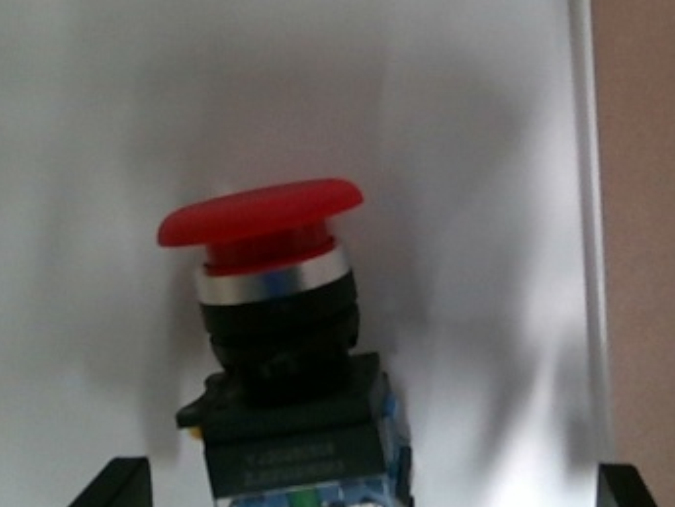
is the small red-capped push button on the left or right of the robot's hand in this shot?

left

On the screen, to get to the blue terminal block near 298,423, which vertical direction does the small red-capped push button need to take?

down

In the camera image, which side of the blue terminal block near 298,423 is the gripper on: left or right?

right

